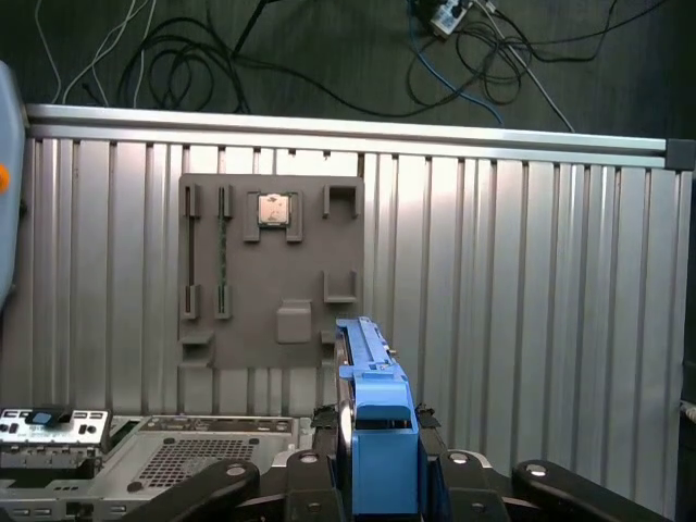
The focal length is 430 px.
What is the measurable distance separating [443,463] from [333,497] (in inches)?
1.26

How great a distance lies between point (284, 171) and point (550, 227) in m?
0.33

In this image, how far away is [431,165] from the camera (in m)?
0.51

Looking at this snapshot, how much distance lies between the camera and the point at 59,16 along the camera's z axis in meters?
1.27

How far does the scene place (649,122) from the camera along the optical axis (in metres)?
1.43

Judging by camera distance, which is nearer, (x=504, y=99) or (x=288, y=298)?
(x=288, y=298)

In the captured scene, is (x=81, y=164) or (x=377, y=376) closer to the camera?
(x=377, y=376)

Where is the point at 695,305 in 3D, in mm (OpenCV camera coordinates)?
(439, 49, 537)

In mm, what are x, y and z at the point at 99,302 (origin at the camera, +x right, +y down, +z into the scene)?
(-280, 41, 481)

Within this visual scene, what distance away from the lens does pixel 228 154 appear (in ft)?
1.60

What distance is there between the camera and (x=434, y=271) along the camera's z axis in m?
0.51

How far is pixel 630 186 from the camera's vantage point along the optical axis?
528 millimetres

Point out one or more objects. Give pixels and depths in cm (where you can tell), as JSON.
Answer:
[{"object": "disk", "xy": [375, 445], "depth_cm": 12.8}, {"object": "grey fixture plate", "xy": [272, 315]}, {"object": "processor chip", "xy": [274, 208], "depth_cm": 47.4}]

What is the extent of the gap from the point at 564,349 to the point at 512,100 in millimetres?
1105

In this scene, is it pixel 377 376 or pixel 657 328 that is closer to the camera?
pixel 377 376

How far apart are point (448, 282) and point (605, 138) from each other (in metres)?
0.26

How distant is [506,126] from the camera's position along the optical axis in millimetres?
1387

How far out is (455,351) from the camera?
1.689 feet
